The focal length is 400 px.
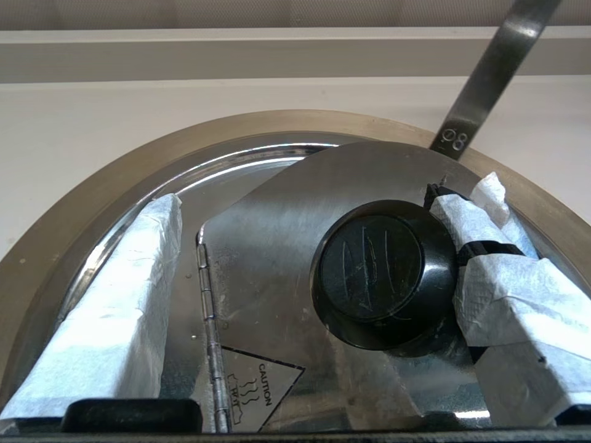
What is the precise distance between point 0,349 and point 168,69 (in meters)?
0.189

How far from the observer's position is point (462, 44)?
262mm

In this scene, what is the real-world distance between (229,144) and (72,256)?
0.096 meters

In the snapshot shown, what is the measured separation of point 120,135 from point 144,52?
2.34 inches

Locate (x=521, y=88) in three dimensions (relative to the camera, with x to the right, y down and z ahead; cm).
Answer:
(14.8, -8.7, 26.7)

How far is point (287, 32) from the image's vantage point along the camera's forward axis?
0.253m

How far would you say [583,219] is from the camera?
8.16 inches

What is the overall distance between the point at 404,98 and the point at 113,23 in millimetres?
203

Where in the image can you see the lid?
[269, 258]

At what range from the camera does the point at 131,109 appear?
0.789 ft

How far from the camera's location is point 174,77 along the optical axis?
258mm

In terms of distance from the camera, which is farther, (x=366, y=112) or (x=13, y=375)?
(x=366, y=112)

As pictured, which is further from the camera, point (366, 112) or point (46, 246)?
point (366, 112)

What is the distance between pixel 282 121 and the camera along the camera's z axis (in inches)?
8.94

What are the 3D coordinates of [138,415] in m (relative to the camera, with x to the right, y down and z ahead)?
(-0.022, 0.027, 0.054)

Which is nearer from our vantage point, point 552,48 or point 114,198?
point 114,198

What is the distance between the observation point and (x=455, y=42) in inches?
10.28

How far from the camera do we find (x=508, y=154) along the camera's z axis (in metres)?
0.232
